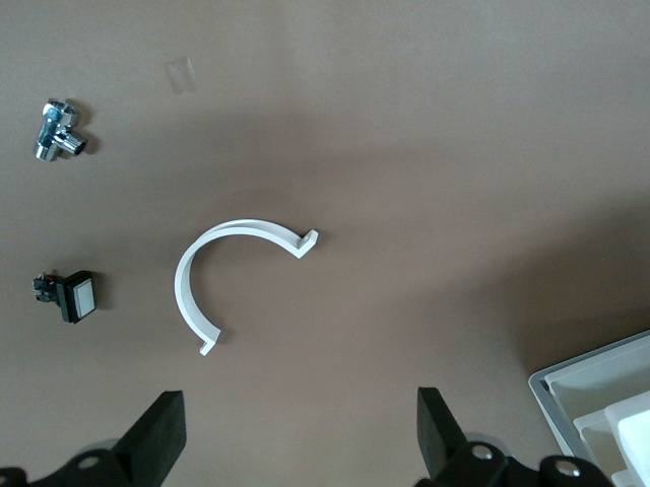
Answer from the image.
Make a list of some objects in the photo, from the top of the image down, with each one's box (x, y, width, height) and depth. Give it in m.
1. clear tape piece: [166, 56, 30, 38]; 0.350 m
2. chrome metal pipe fitting: [34, 98, 53, 63]; 0.362 m
3. white curved plastic part: [175, 219, 143, 137]; 0.399 m
4. white plastic container: [529, 331, 121, 156]; 0.442 m

